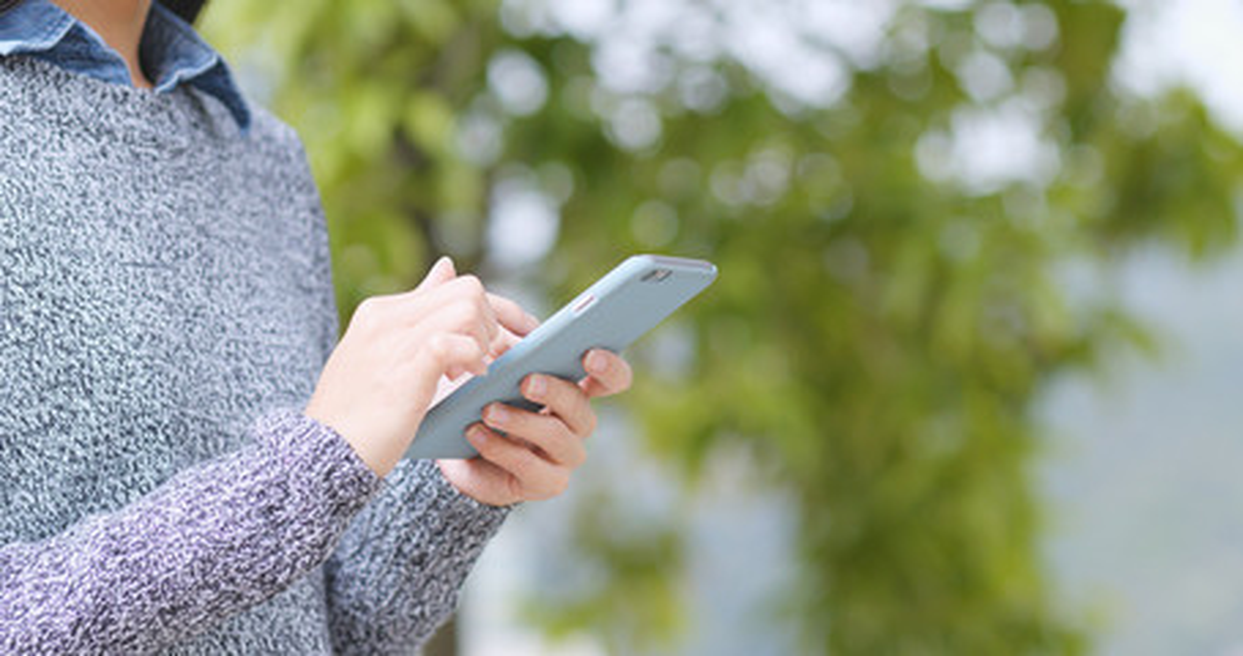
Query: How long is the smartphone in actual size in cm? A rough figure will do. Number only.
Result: 15
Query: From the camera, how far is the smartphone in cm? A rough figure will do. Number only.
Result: 91
